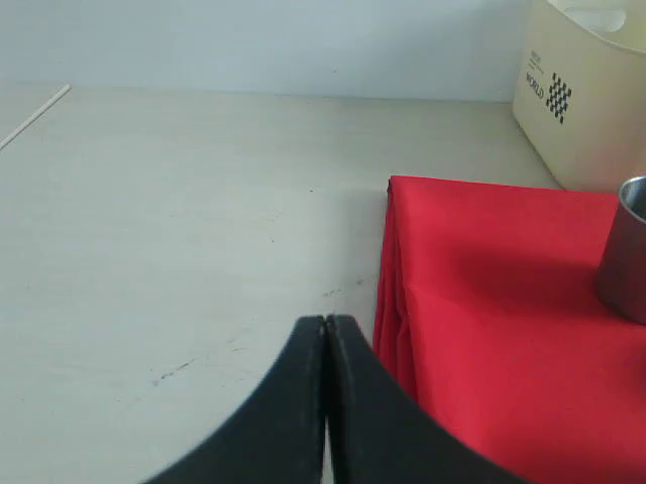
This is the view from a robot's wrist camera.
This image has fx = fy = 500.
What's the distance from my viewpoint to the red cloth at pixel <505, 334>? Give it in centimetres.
32.2 centimetres
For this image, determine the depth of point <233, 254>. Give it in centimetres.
39.8 centimetres
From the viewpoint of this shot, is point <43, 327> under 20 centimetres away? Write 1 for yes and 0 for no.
0
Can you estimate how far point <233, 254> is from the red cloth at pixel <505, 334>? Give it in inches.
8.2 inches
